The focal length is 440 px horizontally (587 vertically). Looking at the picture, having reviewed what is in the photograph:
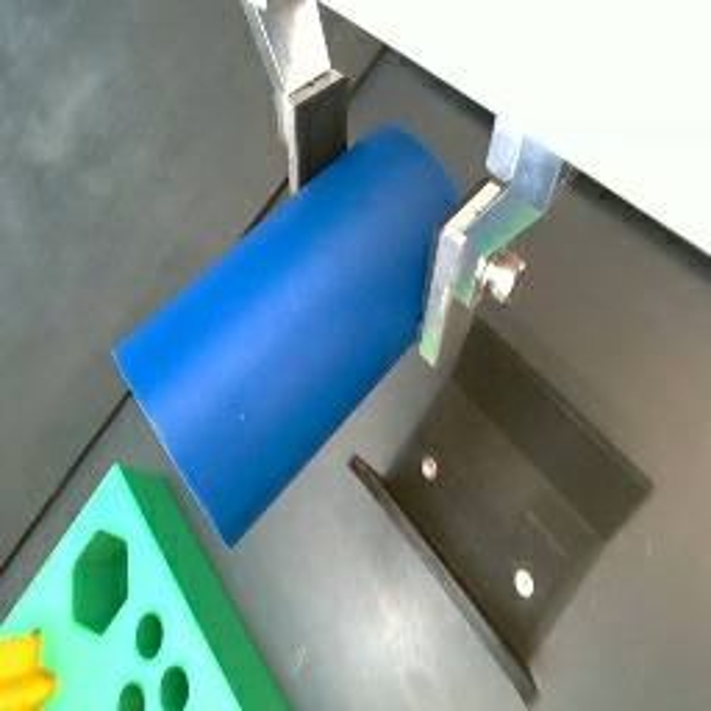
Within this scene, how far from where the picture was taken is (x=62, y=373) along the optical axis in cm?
36.8

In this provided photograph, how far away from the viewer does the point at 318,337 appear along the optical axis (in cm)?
12.2

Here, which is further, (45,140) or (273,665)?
(45,140)

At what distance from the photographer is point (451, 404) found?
0.30 metres

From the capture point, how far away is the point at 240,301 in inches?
4.71

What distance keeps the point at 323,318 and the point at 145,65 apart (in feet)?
1.03

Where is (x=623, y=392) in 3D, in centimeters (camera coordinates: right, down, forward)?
(17.7, 1.7, 27.6)

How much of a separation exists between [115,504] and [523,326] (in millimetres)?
306

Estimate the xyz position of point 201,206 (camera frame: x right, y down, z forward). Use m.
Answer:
(-0.126, -0.099, 0.376)

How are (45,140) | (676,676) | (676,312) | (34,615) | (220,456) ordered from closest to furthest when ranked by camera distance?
(220,456) < (676,676) < (676,312) < (34,615) < (45,140)

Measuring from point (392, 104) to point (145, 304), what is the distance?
10.07 inches

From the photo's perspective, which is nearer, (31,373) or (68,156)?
(68,156)

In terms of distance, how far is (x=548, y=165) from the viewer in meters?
0.10

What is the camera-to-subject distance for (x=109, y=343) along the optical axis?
1.230 ft

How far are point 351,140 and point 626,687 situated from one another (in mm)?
356

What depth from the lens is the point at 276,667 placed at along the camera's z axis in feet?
0.97

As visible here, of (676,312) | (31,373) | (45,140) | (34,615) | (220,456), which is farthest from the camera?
(31,373)

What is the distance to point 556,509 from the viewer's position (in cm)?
26.5

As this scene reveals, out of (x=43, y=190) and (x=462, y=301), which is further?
(x=43, y=190)

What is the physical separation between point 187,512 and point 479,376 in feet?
0.78

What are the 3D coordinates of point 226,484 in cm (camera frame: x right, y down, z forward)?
(-3.1, 2.4, 11.1)

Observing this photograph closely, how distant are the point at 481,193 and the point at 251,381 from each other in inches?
2.81

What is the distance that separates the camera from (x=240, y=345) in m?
0.12
